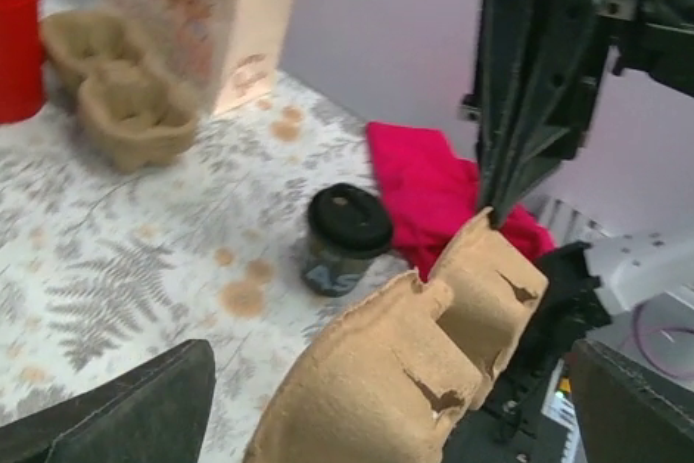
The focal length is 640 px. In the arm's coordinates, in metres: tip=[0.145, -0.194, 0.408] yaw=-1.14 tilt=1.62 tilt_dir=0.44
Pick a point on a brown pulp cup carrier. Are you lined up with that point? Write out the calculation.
Brown pulp cup carrier: at (407, 357)
Going straight down, the gripper lands at: (331, 445)
Offset right in the image ≈ 0.023 m
Offset up in the image ≈ 0.034 m
Image right, in the arm's axes = (cos(yaw), sin(yaw)) = (cos(-1.14), sin(-1.14)) = (0.418, -0.909)
Image up, in the arm's axes = (-sin(yaw), cos(yaw)) = (0.909, 0.418)
Move = offset right · image right + offset up · image up = 0.023 · (0.418, -0.909) + 0.034 · (0.909, 0.418) = (0.041, -0.007) m
Goal = tip + move = (0.145, -0.194) + (0.041, -0.007) = (0.186, -0.201) m
Length of the move = √(0.041² + (-0.007)²) = 0.042 m
Lined up (within 0.02 m)? 0.042 ≥ 0.02, so no
